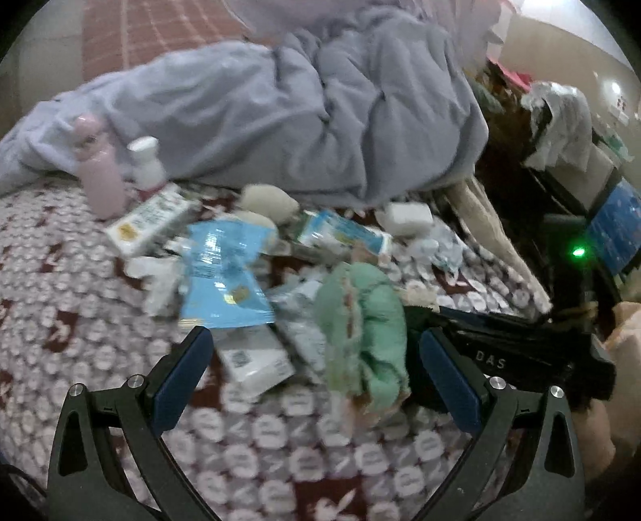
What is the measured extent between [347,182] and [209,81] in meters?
0.244

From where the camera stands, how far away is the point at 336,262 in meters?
0.262

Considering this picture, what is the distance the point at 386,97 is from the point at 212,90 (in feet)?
0.761

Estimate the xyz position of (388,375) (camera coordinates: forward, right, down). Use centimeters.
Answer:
(12.3, 3.8, 6.3)

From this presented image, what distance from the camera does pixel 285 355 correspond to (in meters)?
0.183

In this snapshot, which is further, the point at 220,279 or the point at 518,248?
the point at 518,248

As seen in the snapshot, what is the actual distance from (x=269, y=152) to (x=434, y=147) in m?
0.218

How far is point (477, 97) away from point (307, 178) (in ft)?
1.257

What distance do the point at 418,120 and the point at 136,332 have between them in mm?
400

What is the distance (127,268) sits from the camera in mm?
188

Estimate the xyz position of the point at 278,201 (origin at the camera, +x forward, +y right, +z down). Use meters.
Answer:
(0.279, -0.048, -0.068)

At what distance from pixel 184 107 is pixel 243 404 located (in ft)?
1.196

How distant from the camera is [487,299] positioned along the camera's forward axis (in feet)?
0.836

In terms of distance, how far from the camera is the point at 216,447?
134 mm

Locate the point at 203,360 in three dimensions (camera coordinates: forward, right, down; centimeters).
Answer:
(9.4, -5.1, 4.3)

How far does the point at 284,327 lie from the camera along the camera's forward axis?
20.3cm

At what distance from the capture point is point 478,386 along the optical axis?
64 millimetres

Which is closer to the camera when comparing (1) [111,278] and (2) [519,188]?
(1) [111,278]

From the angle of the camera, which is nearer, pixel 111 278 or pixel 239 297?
pixel 239 297

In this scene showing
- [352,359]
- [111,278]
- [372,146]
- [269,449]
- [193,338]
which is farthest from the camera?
[372,146]

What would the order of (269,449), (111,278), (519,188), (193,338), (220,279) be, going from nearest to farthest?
(193,338) < (269,449) < (220,279) < (111,278) < (519,188)

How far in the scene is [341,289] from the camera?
152 millimetres

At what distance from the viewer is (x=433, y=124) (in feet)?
0.884
